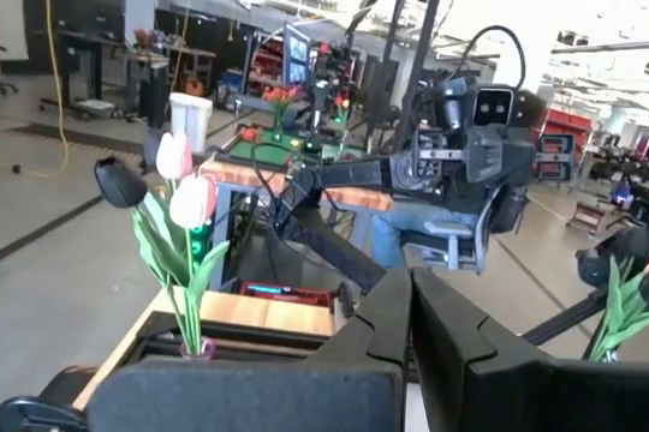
<question>If a gradient fades the image to black at its bottom edge, which of the pink tulip at <195, 197> or the vase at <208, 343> would be dimmed more?</question>
<answer>the vase</answer>
<question>Between the green leaf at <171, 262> and the image centre, which has the smaller pixel x-coordinate, the object or the centre?</question>
<answer>the object</answer>
<question>Suppose two grippers wait at opposite side edges of the image. Which one, left or right, has the shorter reach to the vase?</question>
<answer>left</answer>
<question>Which way should the dark tulip at <123, 185> be pushed to move it toward the nearest side edge of the photo, left or right?</question>
<answer>left</answer>
